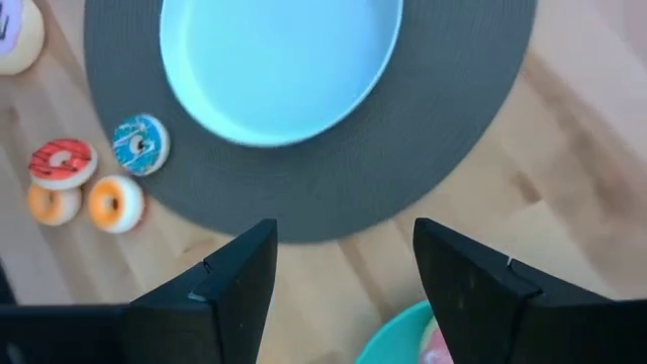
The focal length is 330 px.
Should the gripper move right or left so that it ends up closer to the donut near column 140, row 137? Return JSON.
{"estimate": "left"}

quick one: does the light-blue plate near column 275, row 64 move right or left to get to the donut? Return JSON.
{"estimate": "left"}

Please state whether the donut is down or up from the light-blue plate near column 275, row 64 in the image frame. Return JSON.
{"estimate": "down"}

